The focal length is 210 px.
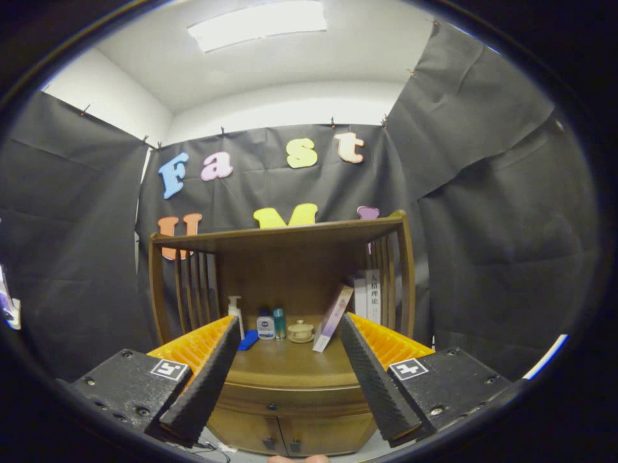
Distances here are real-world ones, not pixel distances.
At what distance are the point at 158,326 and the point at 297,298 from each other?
18.21 inches

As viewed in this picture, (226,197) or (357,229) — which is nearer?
(357,229)

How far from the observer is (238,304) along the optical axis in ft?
2.068

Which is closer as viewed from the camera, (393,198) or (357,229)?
(357,229)

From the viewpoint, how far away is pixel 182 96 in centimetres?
168.5

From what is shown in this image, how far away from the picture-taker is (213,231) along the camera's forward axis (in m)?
1.061

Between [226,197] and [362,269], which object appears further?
[226,197]

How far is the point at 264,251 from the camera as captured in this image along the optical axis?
27.77 inches

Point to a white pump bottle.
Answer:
(234, 312)

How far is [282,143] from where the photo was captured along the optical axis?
1288 mm

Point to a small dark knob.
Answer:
[270, 406]

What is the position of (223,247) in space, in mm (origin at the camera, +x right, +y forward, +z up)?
(-229, 524, -49)

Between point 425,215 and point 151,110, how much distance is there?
3029 millimetres

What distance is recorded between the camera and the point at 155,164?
117.3 cm

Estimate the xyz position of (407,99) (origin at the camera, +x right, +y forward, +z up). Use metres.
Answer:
(0.661, 0.941, 0.975)

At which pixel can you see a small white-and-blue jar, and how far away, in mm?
[264, 326], 623 mm

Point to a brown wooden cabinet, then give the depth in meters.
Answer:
(286, 283), 0.686 meters

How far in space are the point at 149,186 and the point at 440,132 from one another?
1803 millimetres

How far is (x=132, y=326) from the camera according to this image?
0.740 meters

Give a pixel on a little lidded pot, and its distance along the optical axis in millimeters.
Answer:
(300, 332), 575 millimeters

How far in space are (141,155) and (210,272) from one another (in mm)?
1315

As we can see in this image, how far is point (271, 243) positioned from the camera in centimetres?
51.8
